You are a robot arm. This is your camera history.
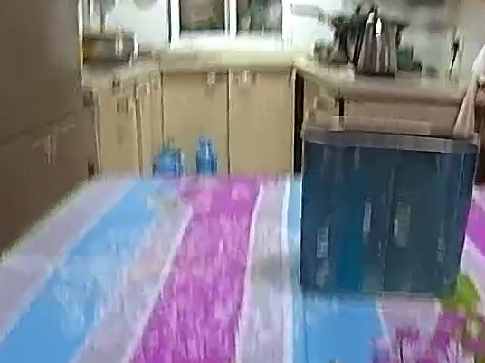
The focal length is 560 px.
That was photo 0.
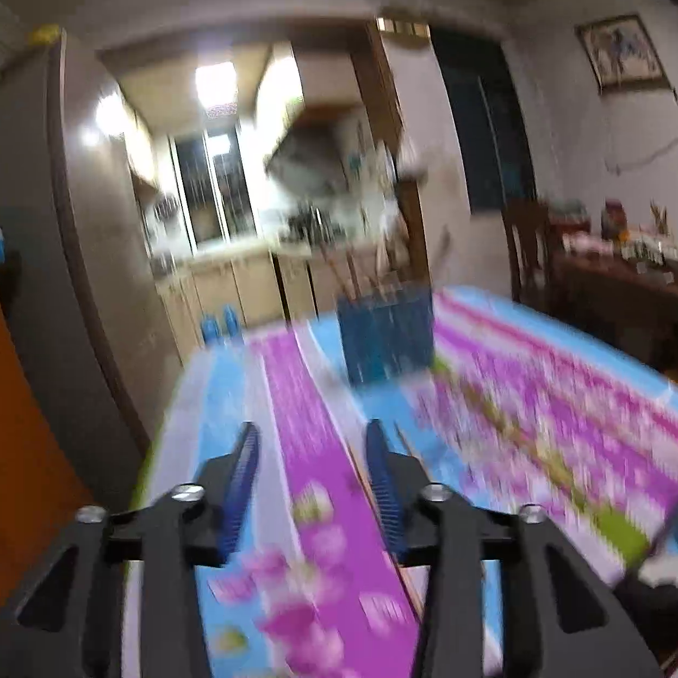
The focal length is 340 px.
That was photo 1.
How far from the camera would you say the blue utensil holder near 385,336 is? 0.482 m.
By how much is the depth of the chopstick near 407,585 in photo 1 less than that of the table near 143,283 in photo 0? 0.308 m.
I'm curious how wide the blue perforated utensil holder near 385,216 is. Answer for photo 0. 0.147 m.
